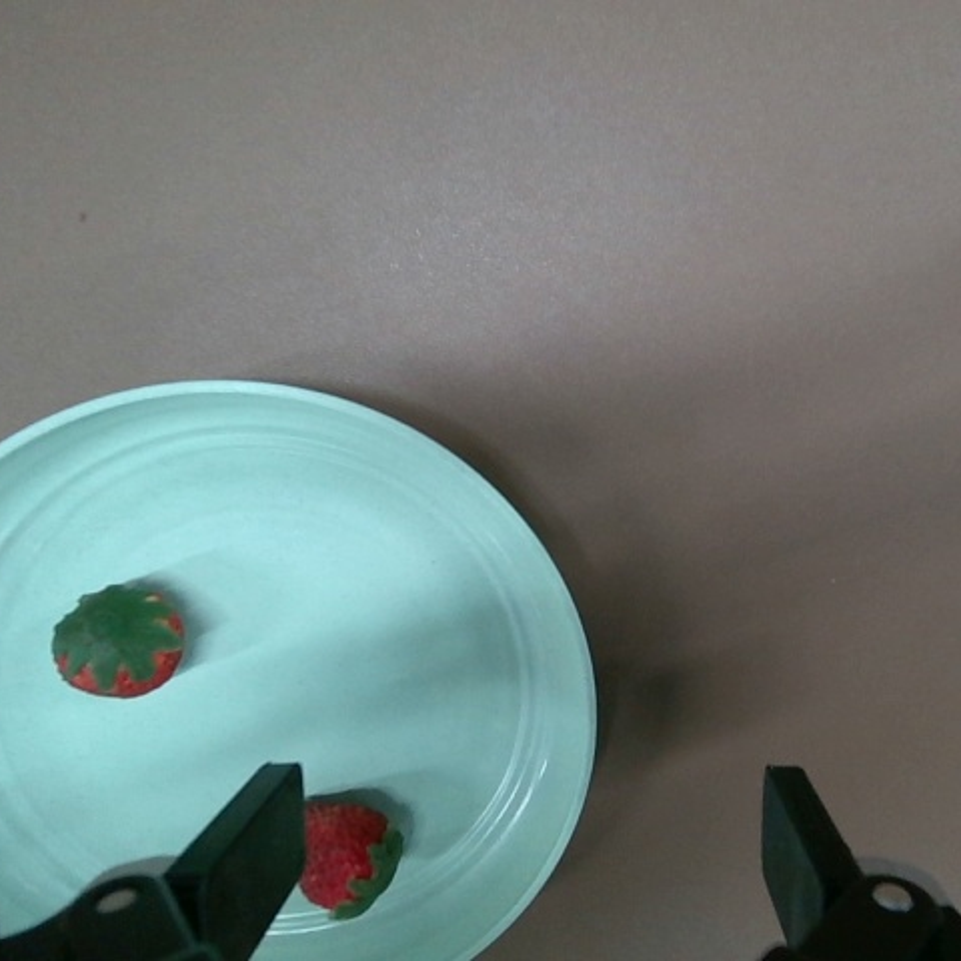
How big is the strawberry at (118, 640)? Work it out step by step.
Real span ≈ 3.0 cm
Endpoints: (118, 585), (118, 697)
Span in pixels = 697 − 585 = 112 px
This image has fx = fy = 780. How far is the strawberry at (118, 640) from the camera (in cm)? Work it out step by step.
Distance from the camera = focal length × real span ÷ span in pixels = 780 × 3.0 ÷ 112 = 20.9 cm
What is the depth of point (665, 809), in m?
0.261
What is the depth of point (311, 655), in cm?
23.2
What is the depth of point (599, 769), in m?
0.256
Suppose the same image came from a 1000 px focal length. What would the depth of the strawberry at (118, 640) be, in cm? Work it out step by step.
Distance from the camera = focal length × real span ÷ span in pixels = 1000 × 3.0 ÷ 112 = 26.8 cm
